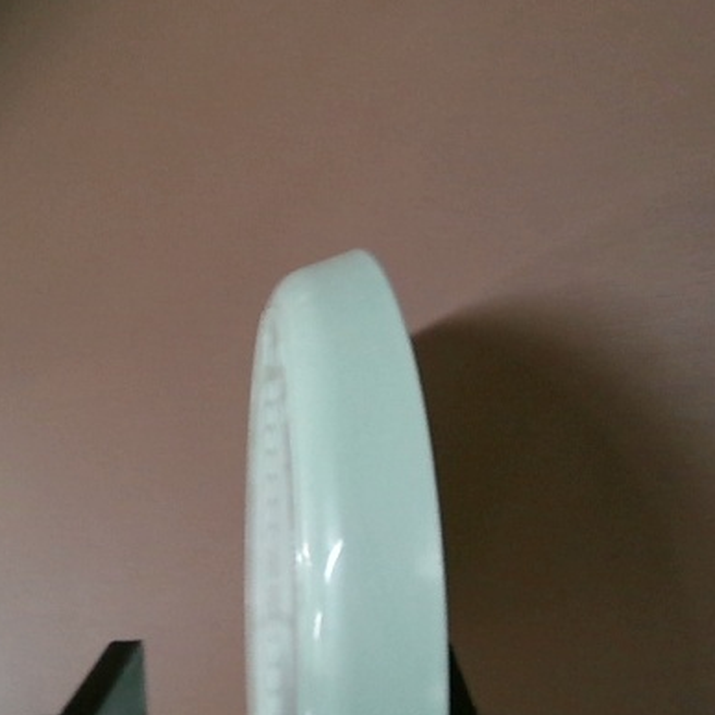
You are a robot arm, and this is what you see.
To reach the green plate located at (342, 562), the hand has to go right.
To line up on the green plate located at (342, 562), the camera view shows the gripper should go up.
